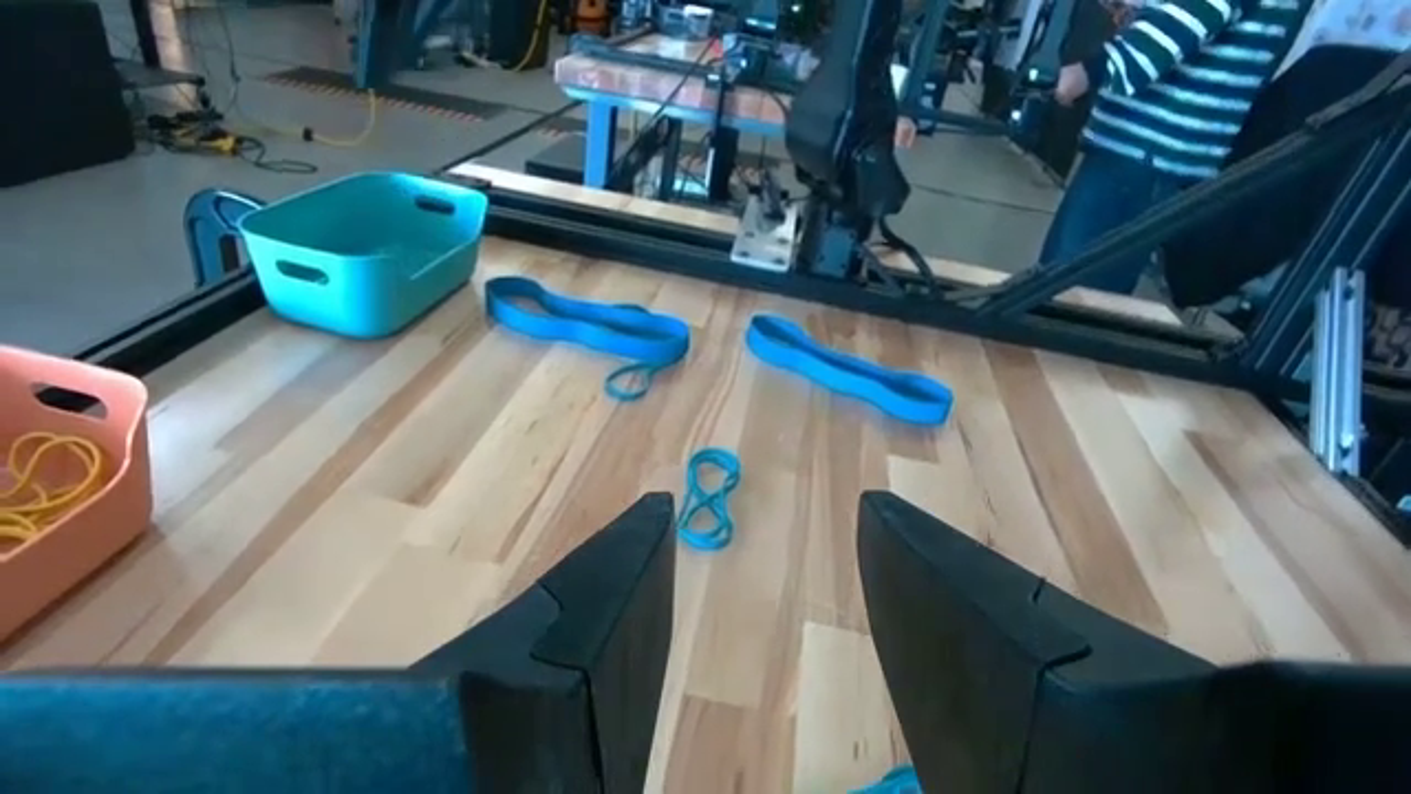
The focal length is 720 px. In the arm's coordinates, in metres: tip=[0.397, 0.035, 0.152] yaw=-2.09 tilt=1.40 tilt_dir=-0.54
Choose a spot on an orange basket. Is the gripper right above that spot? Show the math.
Orange basket: pixel (51, 561)
Where the gripper would land: below the picture
Offset right in the picture ≈ -0.222 m
Offset up in the picture ≈ 0.099 m
Picture right, in the arm's axes = (cos(yaw), sin(yaw)) = (cos(-2.09), sin(-2.09)) = (-0.496, -0.868)
Picture up, in the arm's axes = (-sin(yaw), cos(yaw)) = (0.868, -0.496)
Move = offset right × picture right + offset up × picture up = -0.222 × (-0.496, -0.868) + 0.099 × (0.868, -0.496) = (0.196, 0.144) m
New position = tip + move = (0.397, 0.035) + (0.196, 0.144) = (0.593, 0.179) m
Length of the move = √(0.196² + 0.144²) = 0.243 m
Lined up (within 0.02 m)? 0.243 ≥ 0.02, so no
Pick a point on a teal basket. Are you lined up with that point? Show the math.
Teal basket: pixel (325, 261)
Where the gripper would land: below the picture
Offset right in the picture ≈ -0.219 m
Offset up in the picture ≈ 0.303 m
Picture right, in the arm's axes = (cos(yaw), sin(yaw)) = (cos(-2.09), sin(-2.09)) = (-0.496, -0.868)
Picture up, in the arm's axes = (-sin(yaw), cos(yaw)) = (0.868, -0.496)
Move = offset right × picture right + offset up × picture up = -0.219 × (-0.496, -0.868) + 0.303 × (0.868, -0.496) = (0.372, 0.040) m
New position = tip + move = (0.397, 0.035) + (0.372, 0.040) = (0.769, 0.075) m
Length of the move = √(0.372² + 0.040²) = 0.374 m
Lined up (within 0.02 m)? 0.374 ≥ 0.02, so no
